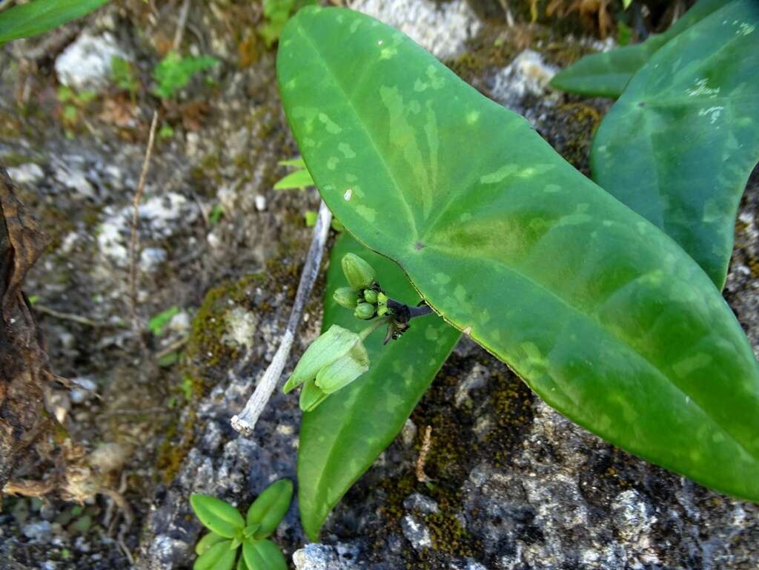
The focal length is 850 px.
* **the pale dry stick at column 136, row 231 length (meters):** 0.07
